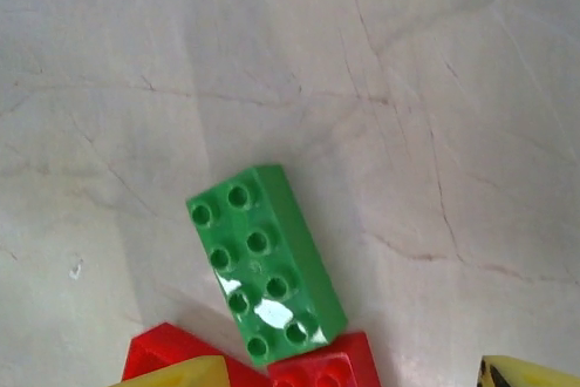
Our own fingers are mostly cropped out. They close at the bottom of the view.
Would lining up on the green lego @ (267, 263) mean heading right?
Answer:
no
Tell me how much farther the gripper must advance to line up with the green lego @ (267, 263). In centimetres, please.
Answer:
It's 6.1 centimetres.
